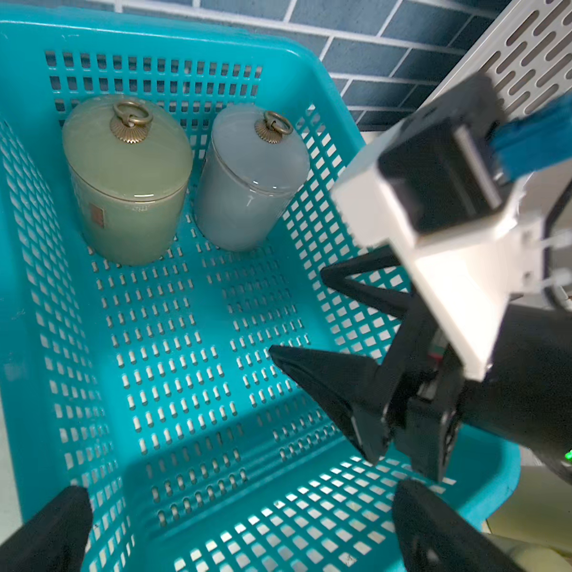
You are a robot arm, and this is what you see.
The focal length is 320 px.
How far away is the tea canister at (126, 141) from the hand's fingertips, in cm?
It's 19.4 cm.
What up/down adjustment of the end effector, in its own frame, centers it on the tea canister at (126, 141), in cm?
It's 8.3 cm up.
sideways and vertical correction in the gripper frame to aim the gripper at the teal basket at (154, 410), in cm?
Shift 6.6 cm left and 8.7 cm down.
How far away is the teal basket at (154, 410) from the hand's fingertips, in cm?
It's 16.2 cm.
